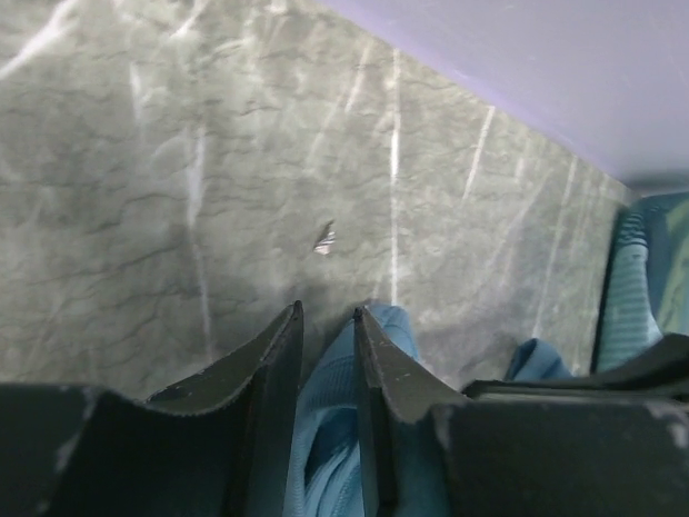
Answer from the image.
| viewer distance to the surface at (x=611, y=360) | 0.448 m |
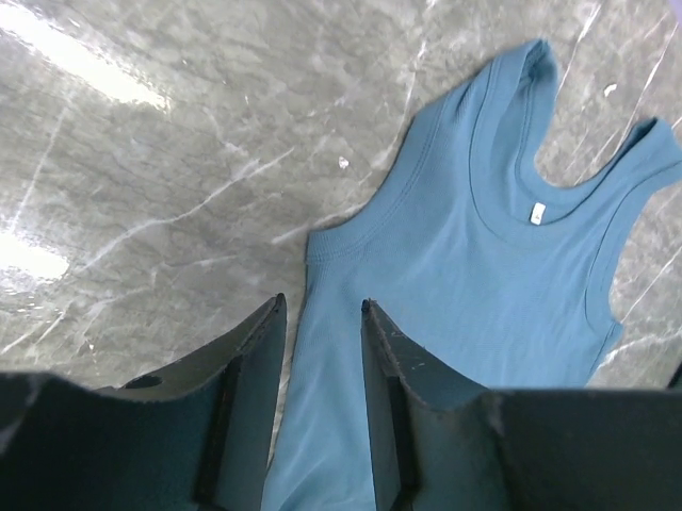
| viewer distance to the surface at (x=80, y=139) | 0.199 m |
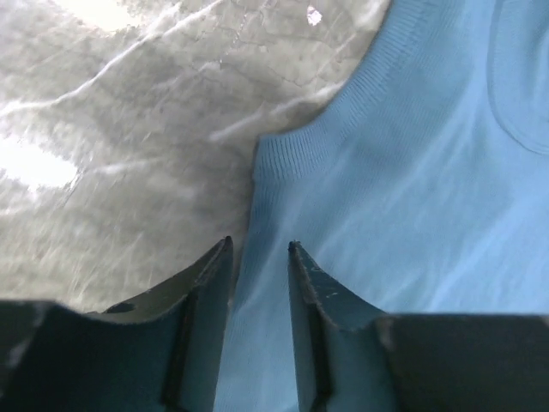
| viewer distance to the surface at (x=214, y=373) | 0.115 m |
